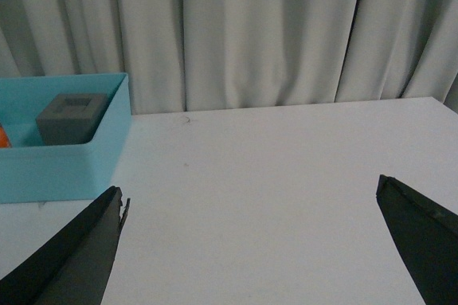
If we only count the gripper's forward direction, how far is the blue box at (5, 181) from the fingertips?
=> 0.248m
Compared with the jaws, is the square-recess cube at (70, 119) on the left or the right?
=> left
Looking at this photo, what's the depth of the square-recess cube at (70, 119)?
=> 0.487m
